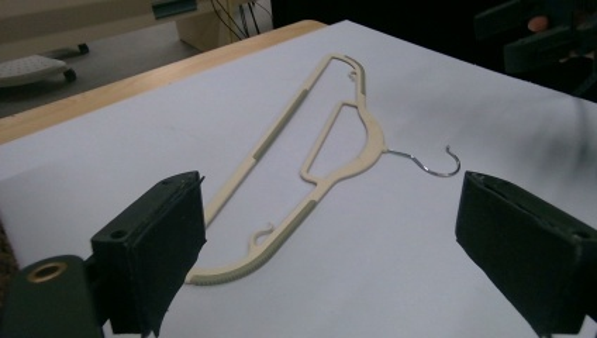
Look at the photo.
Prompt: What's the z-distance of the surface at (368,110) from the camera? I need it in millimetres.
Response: 393 millimetres

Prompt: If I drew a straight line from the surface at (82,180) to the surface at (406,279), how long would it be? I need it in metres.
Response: 0.30 metres

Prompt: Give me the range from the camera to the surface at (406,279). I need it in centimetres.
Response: 23 centimetres

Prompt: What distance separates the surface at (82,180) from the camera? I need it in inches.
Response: 11 inches

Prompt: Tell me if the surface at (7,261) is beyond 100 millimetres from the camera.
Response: yes

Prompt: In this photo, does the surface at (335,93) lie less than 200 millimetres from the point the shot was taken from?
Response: no

